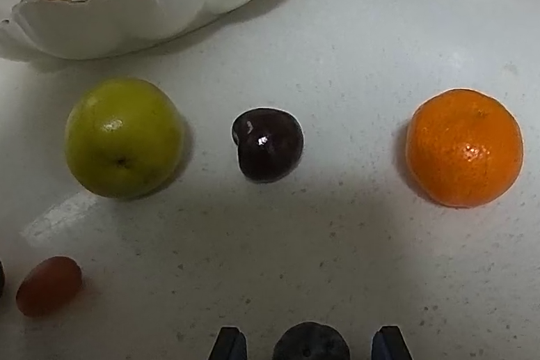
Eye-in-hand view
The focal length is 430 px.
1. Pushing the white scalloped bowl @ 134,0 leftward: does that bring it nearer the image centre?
no
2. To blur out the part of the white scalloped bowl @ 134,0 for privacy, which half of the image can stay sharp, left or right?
right
